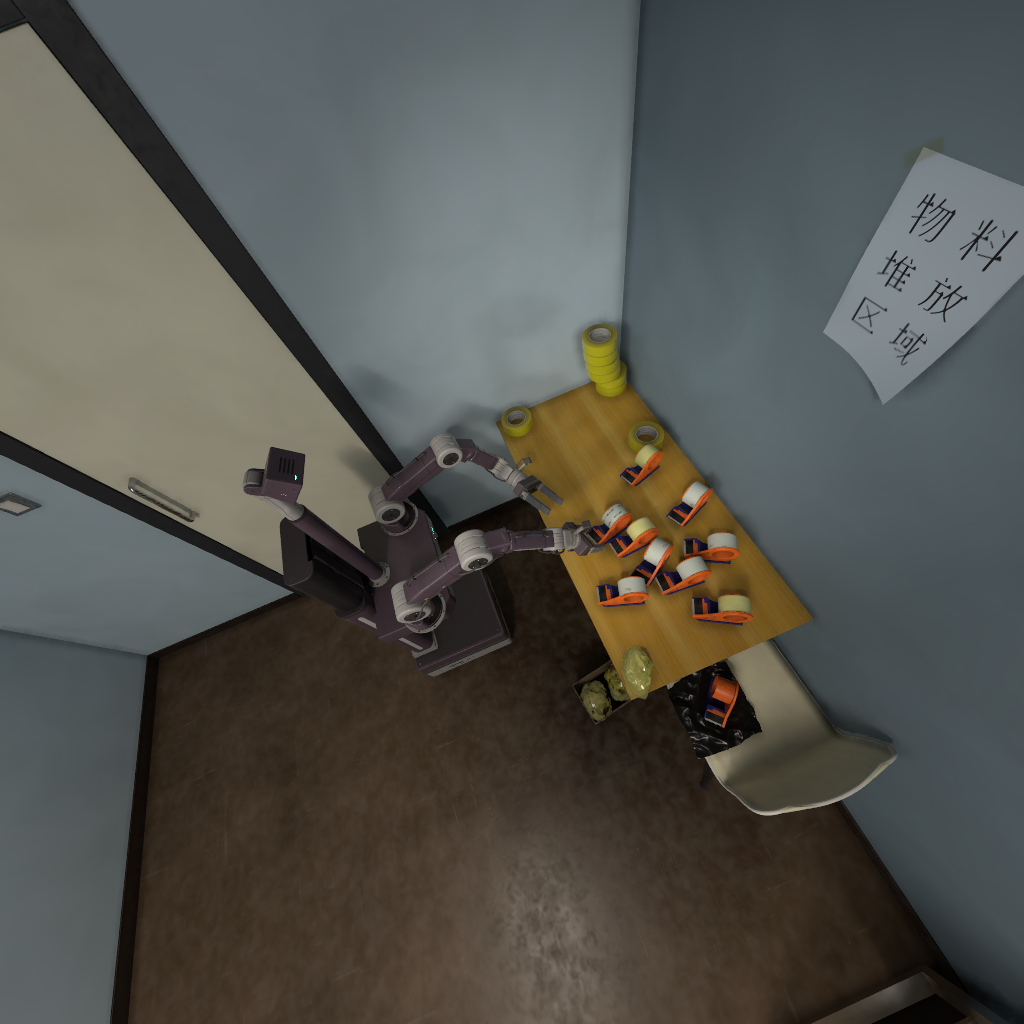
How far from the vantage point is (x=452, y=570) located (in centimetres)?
109.4

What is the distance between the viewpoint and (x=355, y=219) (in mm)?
1044

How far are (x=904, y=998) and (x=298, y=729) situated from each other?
8.079ft

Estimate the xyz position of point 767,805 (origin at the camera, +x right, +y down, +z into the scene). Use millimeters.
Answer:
(683, 784, 1093)

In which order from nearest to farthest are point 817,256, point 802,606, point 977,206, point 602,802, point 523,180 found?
point 977,206 → point 817,256 → point 523,180 → point 802,606 → point 602,802

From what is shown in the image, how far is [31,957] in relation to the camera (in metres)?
1.460

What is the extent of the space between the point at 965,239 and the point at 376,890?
99.28 inches

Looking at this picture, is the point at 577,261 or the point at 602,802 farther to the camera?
the point at 602,802

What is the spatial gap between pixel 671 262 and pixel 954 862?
1.788 m

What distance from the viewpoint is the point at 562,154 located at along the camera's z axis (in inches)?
42.97

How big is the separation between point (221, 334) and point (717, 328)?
1368mm

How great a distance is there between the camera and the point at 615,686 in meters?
1.699

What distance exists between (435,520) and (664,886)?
183.0cm

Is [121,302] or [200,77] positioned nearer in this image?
[200,77]

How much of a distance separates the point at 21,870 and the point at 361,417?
2109 mm

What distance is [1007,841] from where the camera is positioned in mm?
894

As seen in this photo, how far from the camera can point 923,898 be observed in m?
1.272

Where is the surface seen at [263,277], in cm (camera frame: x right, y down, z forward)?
(-64.9, -61.2, 106.8)

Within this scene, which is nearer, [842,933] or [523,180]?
[523,180]

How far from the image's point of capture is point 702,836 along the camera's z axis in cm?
157.8

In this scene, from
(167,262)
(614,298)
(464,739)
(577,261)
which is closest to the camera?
(167,262)

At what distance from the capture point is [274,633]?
91.27 inches

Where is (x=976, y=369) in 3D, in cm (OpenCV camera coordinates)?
(69.0, -21.2, 60.8)
